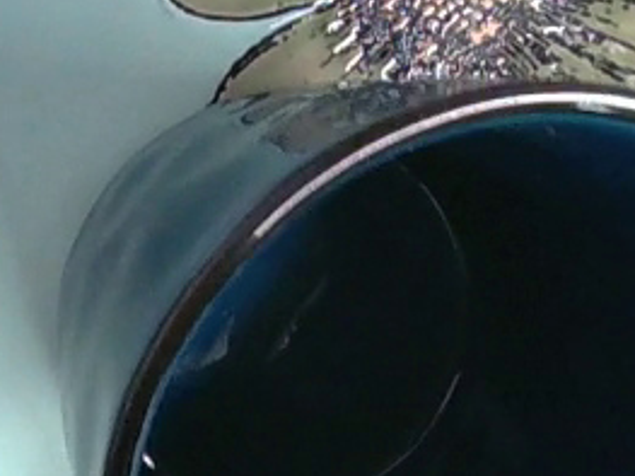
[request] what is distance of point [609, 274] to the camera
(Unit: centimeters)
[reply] about 14.4 centimeters
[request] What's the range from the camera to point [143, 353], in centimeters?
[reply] about 8.4 centimeters
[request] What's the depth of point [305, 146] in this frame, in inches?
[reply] about 3.6 inches
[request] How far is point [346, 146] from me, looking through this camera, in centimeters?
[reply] about 8.8 centimeters
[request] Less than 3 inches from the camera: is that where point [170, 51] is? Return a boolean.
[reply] false
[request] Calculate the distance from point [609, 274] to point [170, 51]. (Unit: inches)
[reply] about 3.1 inches
